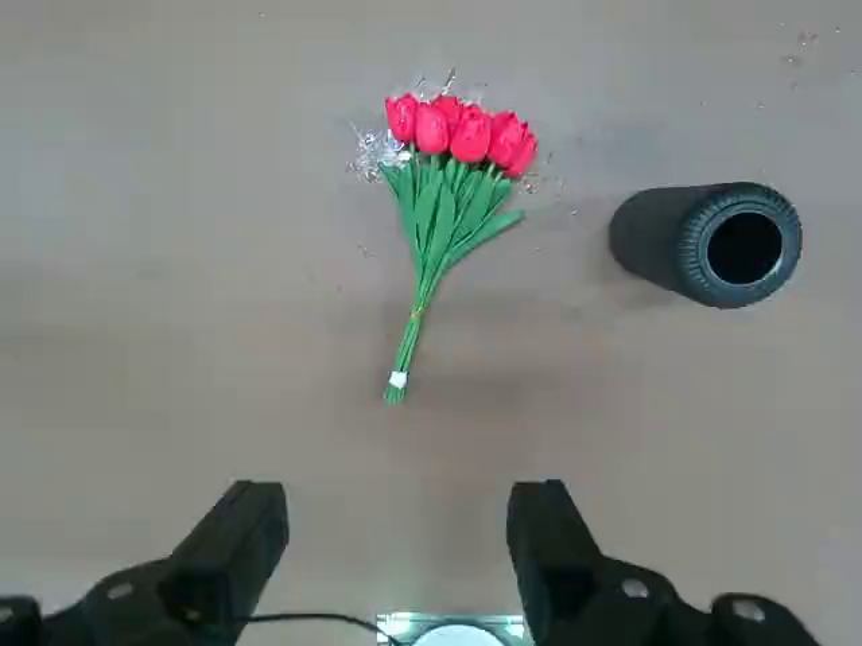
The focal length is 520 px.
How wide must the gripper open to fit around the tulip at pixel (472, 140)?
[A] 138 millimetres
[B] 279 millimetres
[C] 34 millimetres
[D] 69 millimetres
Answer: [C] 34 millimetres
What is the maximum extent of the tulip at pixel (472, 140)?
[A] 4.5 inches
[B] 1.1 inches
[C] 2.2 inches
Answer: [C] 2.2 inches
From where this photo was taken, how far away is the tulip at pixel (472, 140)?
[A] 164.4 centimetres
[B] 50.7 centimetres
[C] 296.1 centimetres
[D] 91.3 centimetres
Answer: [B] 50.7 centimetres
